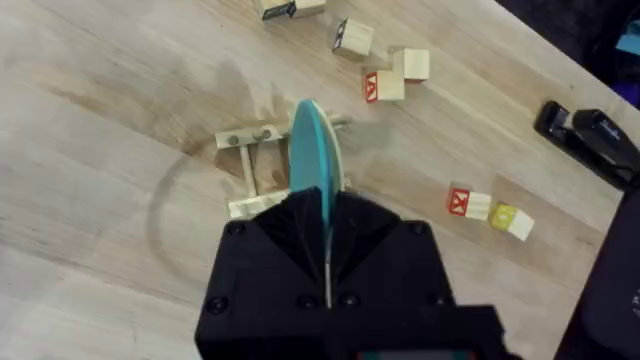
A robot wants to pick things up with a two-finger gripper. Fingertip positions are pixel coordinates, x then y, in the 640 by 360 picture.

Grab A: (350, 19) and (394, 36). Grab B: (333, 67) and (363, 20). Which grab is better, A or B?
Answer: B

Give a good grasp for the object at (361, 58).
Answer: [[325, 34], [371, 52]]

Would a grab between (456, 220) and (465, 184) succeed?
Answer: Yes

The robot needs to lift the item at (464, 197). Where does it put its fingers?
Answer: [[434, 207], [492, 196]]

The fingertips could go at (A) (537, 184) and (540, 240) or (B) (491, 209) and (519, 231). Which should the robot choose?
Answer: B

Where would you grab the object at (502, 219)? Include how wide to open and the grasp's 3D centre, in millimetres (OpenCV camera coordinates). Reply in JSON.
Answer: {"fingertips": [[509, 248], [510, 189]], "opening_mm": 75, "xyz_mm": [232, 56, 457]}

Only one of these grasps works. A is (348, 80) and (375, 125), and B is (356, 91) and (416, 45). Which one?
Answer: B

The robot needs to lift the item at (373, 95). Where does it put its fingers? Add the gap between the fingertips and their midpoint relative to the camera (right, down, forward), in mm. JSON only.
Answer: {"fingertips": [[390, 46], [399, 109]], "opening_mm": 68, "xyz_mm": [76, -105, 398]}

